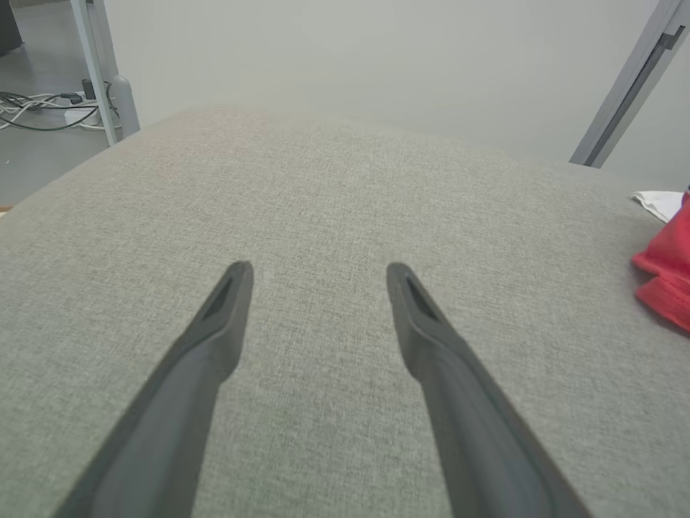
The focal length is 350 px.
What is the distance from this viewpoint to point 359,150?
0.33 m

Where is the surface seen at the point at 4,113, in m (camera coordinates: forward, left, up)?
(0.987, 1.051, 0.450)

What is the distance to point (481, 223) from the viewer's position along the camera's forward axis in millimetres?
256

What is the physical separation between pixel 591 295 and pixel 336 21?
0.60 m

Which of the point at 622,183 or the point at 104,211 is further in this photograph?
the point at 622,183

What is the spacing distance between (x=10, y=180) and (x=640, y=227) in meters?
1.16

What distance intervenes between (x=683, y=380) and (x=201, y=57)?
0.82m

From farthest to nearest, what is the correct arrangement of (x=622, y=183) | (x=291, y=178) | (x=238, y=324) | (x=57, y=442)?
(x=622, y=183) > (x=291, y=178) > (x=57, y=442) > (x=238, y=324)

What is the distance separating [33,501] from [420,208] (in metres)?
0.25

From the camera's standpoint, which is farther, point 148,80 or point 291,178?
point 148,80

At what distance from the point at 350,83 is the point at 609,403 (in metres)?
0.64

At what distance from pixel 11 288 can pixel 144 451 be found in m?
0.19

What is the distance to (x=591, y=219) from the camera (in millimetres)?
281

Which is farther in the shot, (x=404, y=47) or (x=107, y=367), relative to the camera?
(x=404, y=47)

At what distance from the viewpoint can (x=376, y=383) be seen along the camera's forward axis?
6.30 inches

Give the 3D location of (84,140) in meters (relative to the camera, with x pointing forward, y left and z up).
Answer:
(0.936, 0.736, 0.334)

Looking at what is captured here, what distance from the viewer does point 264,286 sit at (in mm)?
191

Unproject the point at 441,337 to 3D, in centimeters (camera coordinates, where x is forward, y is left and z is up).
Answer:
(7.9, -2.1, -1.7)

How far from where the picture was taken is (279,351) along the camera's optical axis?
0.17 meters

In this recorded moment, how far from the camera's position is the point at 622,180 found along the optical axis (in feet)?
1.21

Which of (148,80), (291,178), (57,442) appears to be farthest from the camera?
(148,80)

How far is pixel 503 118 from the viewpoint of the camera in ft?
2.11

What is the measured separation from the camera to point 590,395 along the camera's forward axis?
0.548 feet
